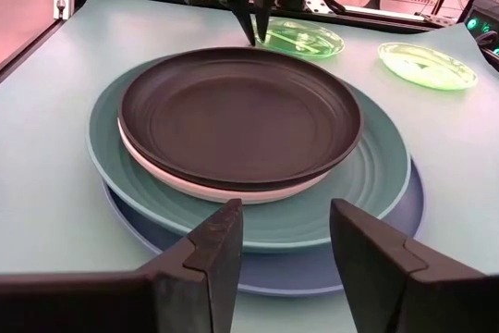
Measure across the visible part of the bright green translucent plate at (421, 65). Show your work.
Physical span ≈ 15.7 cm
Opposite edges: (378, 51), (475, 83)
Span in the image = √((475 - 378)² + (83 - 51)²) = 102 px
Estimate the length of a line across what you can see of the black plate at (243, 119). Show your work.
Physical span ≈ 19.2 cm
Opposite edges: (120, 119), (361, 119)
Span in the image = 361 - 120 = 241 px
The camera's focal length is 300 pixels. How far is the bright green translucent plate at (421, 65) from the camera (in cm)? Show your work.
Depth = focal length · physical span / span in the image = 300 · 15.7 / 102 = 46.2 cm
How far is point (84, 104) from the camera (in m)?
0.304
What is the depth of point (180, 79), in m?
0.278
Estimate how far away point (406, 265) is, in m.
0.063
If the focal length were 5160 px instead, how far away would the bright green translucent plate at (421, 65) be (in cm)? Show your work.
Depth = focal length · physical span / span in the image = 5160 · 15.7 / 102 = 794.2 cm
